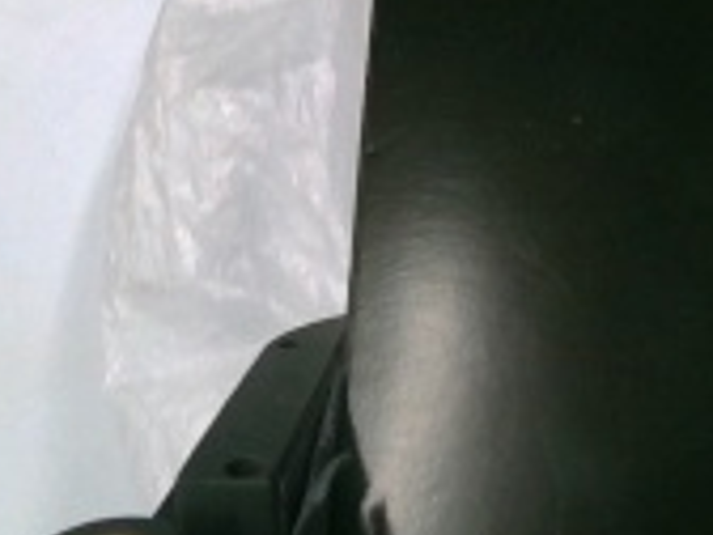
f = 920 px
farther one between the spot at x=689, y=528 and the spot at x=61, y=329: The spot at x=61, y=329.
farther target (the spot at x=524, y=405, the spot at x=456, y=87): The spot at x=456, y=87.
the box at pixel x=579, y=244 range from camera: 3.9 inches.
distance from camera to the spot at x=384, y=205: 4.2 inches.
camera range to the spot at x=600, y=337: 3.6 inches.
the spot at x=630, y=401 camera distance: 3.4 inches.
